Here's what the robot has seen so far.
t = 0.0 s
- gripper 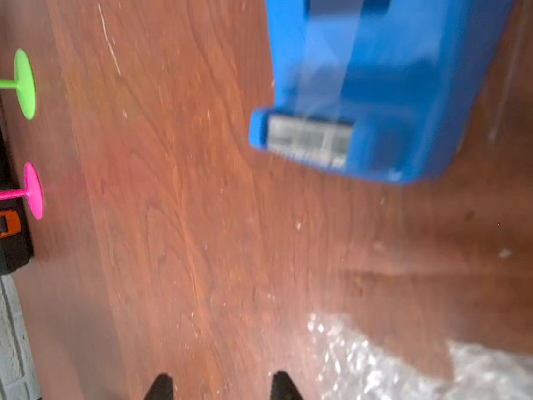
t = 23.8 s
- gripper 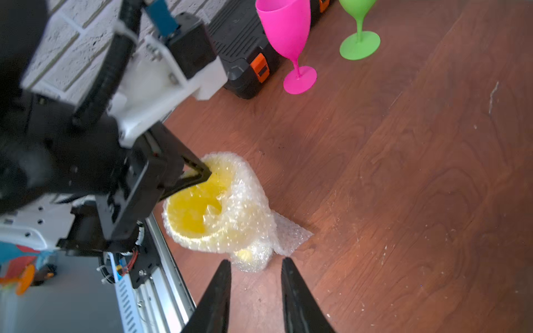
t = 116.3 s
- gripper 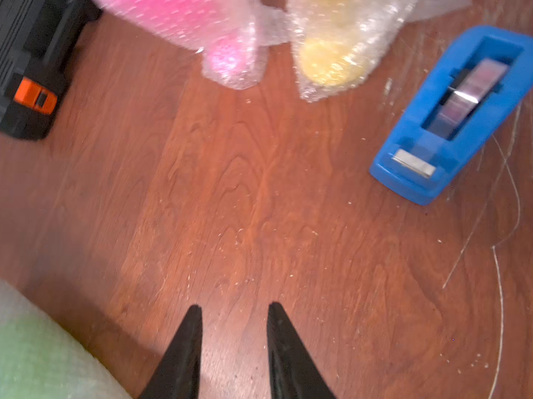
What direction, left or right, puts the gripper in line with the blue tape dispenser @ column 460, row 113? From what I can see, right.
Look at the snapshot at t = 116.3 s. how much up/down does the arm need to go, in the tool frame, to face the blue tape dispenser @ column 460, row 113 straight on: A correction of 49mm up.
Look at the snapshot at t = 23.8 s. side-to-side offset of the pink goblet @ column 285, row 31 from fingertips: It's 37mm to the right.
